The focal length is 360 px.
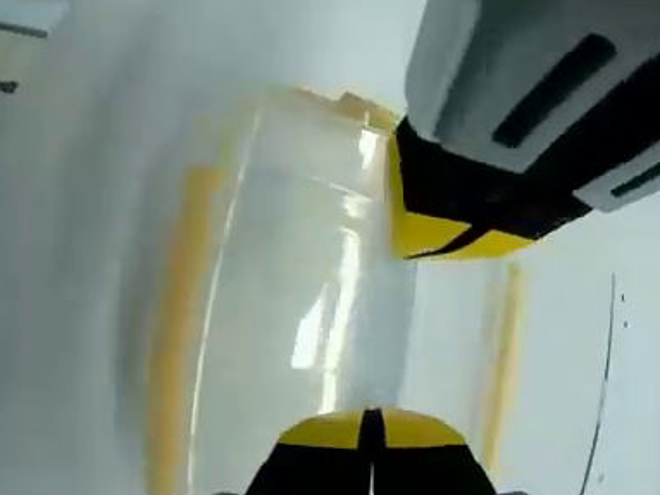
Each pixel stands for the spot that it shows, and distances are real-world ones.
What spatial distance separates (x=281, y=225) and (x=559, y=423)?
0.315 metres

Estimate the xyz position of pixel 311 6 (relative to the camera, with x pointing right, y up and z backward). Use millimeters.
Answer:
(-19, 187, -238)

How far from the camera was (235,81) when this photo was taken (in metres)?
0.211

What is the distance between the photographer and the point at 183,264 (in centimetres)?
18.8

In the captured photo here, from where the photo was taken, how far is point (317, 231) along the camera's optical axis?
217 mm

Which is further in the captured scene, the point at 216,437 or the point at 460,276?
the point at 460,276

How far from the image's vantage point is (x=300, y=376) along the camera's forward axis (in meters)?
0.201

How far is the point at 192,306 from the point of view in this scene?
186mm

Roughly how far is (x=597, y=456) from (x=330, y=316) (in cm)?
38.9

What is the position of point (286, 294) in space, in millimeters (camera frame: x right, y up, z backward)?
(-25, -26, -205)

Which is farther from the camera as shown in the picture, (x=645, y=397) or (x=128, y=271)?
(x=645, y=397)

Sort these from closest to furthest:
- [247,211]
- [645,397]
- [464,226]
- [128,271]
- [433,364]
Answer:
[464,226], [128,271], [247,211], [433,364], [645,397]

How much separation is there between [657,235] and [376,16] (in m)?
0.544

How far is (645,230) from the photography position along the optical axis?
1.287 ft

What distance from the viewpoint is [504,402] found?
0.249 m

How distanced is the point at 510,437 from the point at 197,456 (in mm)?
244

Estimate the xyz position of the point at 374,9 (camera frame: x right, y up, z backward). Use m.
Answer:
(0.033, 0.201, -0.259)

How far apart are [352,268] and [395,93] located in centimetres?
13.5

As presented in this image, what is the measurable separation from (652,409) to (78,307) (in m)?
0.714

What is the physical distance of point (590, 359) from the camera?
0.300 metres

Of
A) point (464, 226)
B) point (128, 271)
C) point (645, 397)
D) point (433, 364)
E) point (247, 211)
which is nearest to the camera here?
point (464, 226)

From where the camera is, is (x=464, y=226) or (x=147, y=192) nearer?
(x=464, y=226)

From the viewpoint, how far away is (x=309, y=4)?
238mm
